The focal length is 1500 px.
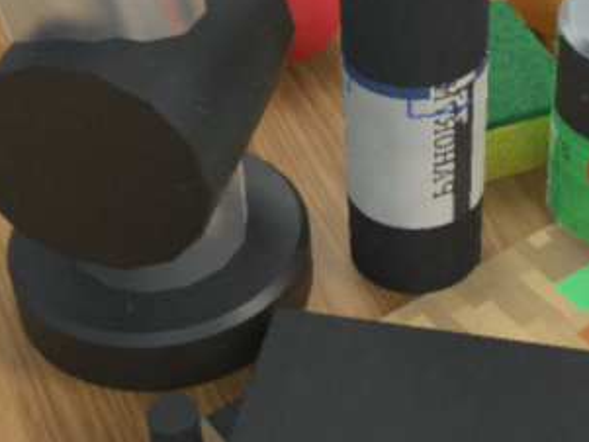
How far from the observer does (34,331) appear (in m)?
0.638

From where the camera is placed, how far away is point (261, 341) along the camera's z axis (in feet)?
2.070

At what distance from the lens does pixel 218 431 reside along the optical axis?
0.611 m

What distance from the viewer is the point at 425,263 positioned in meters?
0.647

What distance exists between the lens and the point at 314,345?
604mm

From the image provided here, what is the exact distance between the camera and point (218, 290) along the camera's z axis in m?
0.624

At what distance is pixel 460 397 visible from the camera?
579mm
